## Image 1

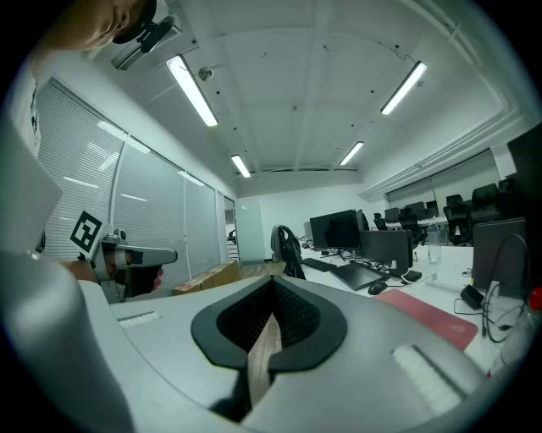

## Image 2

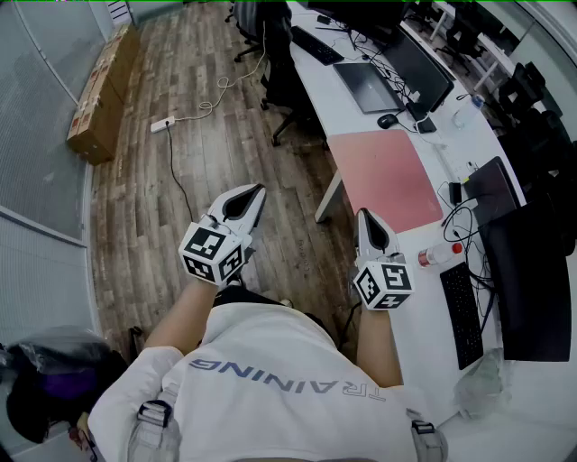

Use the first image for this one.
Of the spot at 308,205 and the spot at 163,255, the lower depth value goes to the spot at 163,255.
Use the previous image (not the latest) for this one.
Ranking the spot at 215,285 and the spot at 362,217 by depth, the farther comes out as the spot at 215,285.
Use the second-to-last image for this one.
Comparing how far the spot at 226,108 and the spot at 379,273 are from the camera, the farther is the spot at 226,108.
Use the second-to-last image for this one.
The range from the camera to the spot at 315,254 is 1.54 m.
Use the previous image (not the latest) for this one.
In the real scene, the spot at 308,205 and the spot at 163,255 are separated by 4.51 m, point to point.
